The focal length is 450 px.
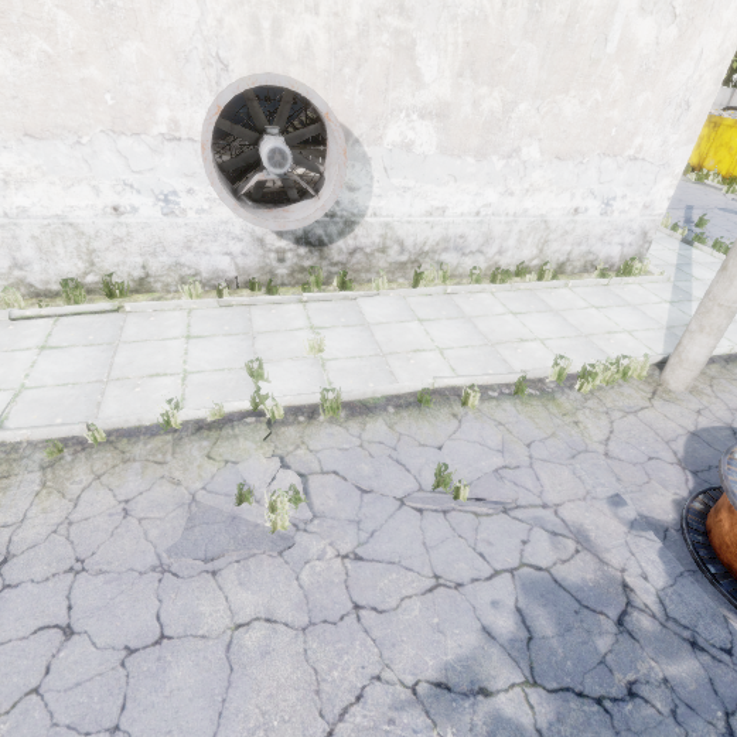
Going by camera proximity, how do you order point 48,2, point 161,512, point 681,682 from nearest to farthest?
point 681,682 < point 161,512 < point 48,2

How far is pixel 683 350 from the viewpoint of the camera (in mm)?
6789

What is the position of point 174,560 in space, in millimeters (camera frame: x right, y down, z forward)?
(-1728, 1740, 4091)

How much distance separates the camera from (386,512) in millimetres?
4870

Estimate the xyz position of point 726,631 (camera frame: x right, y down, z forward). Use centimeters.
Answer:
(334, 246, 390)

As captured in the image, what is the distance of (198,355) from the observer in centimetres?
715

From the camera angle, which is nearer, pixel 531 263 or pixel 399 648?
pixel 399 648

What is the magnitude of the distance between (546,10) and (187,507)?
933 cm

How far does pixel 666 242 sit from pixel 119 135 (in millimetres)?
14305

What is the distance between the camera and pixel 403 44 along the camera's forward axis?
7.50 m

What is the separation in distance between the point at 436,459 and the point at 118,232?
6575mm

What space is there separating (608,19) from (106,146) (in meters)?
8.63

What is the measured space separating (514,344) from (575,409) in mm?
1843

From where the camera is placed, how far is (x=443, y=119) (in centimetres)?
826

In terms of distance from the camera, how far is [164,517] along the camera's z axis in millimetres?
4720

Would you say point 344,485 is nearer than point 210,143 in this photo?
Yes

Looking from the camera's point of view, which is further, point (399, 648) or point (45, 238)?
point (45, 238)

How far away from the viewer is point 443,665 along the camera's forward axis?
361 cm

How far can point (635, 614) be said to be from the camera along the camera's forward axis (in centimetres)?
401

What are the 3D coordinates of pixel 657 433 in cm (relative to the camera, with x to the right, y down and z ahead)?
(413, 94, 617)

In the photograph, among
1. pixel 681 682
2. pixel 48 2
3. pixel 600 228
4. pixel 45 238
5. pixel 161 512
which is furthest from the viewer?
pixel 600 228

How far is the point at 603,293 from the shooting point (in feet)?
33.0

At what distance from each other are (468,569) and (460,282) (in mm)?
7007
